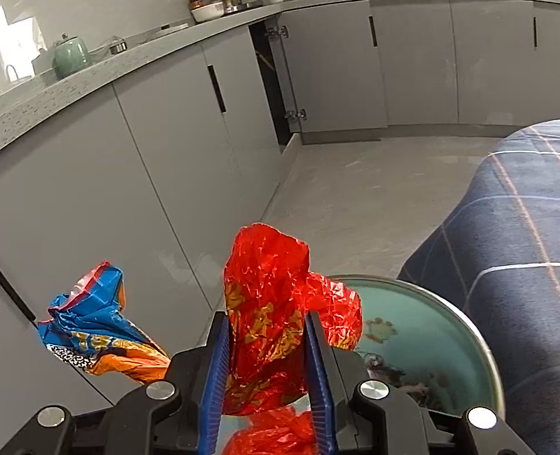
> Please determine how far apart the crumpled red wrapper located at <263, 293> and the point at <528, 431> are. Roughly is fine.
Roughly 17 cm in a straight line.
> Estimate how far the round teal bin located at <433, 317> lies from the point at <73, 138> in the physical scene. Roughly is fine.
Roughly 57 cm in a straight line.
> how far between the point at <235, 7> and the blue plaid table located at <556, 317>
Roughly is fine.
Best guess: 220 cm.
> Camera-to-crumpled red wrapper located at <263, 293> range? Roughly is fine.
The depth is 11 cm.
